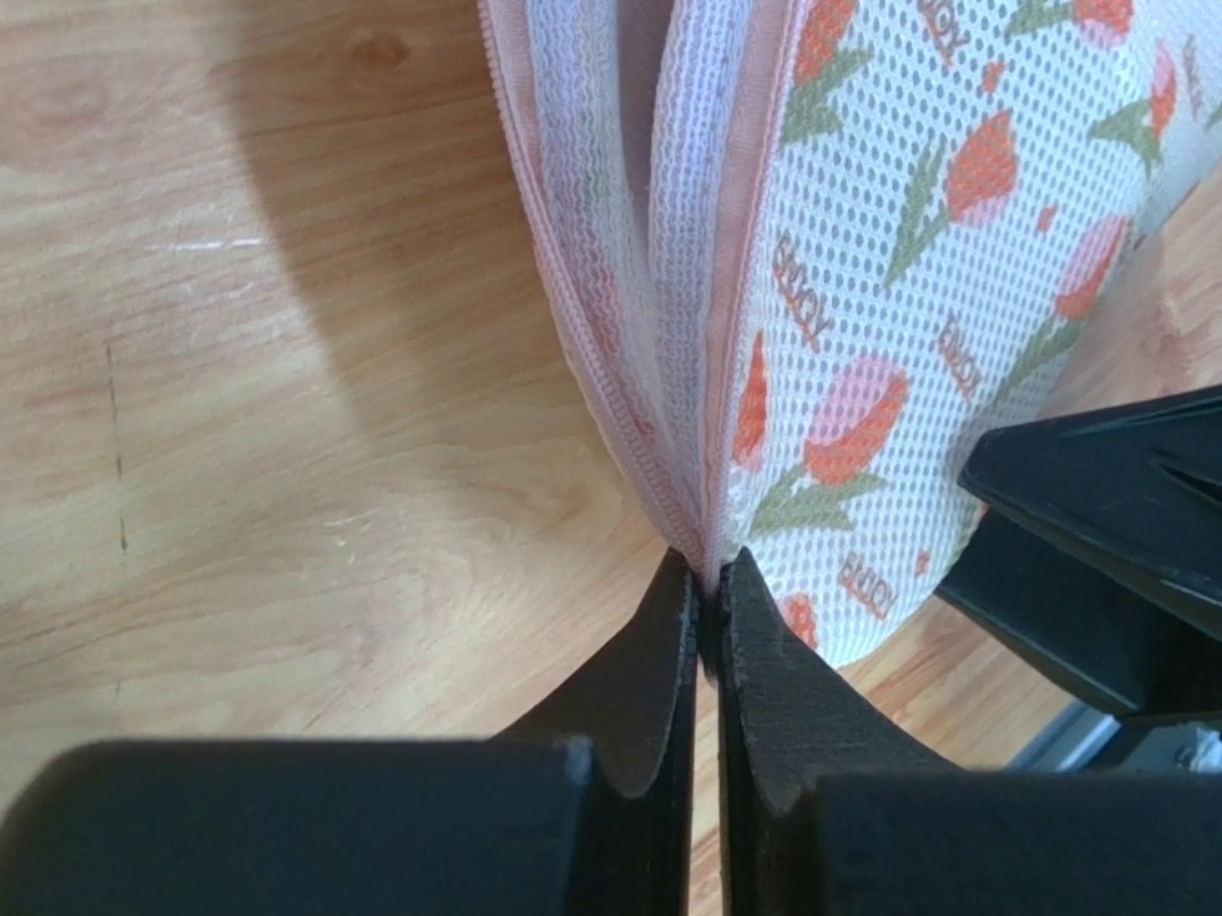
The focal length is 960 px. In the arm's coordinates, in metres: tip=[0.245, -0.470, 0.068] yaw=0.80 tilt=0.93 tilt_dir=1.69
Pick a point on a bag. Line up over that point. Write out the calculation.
Bag: pixel (956, 170)
Going straight down, the gripper lands at: (534, 498)
Gap right in the image ≈ 0.055 m
Gap up in the image ≈ 0.063 m
Image right, in the arm's axes = (cos(yaw), sin(yaw)) = (cos(0.80), sin(0.80)) = (0.697, 0.717)
Image up, in the arm's axes = (-sin(yaw), cos(yaw)) = (-0.717, 0.697)
Move = gap right × image right + gap up × image up = 0.055 × (0.697, 0.717) + 0.063 × (-0.717, 0.697) = (-0.007, 0.083) m
Goal = tip + move = (0.245, -0.470) + (-0.007, 0.083) = (0.238, -0.387) m
Distance to move = √((-0.007)² + 0.083²) = 0.083 m
Lined up to begin with (within 0.02 m)? 0.083 ≥ 0.02, so no
